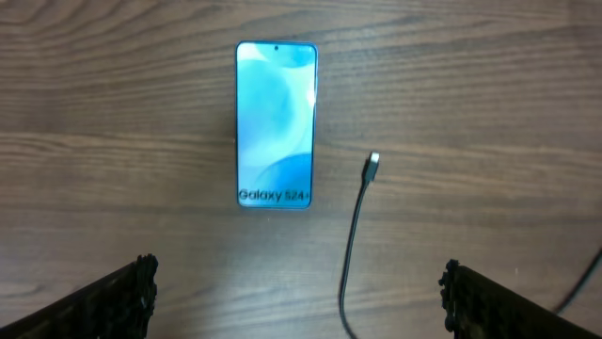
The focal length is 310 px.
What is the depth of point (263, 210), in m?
0.32
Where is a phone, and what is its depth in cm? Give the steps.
Position in the image: (277, 65)
Opposite edges: (276, 41), (276, 207)
Apparent size = 207 − 41 = 166 px
Physical size ≈ 15.6 cm
Depth = focal length × physical size ÷ apparent size = 310 × 15.6 ÷ 166 = 29.1 cm
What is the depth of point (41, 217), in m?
0.31
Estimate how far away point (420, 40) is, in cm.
28.6
